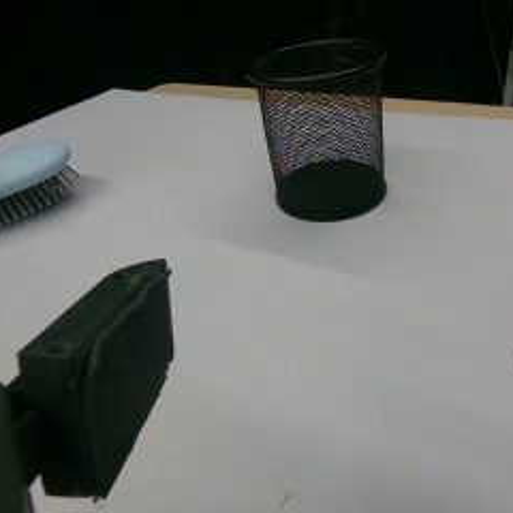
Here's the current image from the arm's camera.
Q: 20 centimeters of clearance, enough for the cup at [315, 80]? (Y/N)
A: Y
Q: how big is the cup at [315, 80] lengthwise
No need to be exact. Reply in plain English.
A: I'd put the cup at [315, 80] at 13 centimeters.
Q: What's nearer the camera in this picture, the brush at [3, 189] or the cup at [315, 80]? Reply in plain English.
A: The cup, I think.
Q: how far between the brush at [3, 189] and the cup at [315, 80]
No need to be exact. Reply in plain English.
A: About 25 centimeters, straight-line.
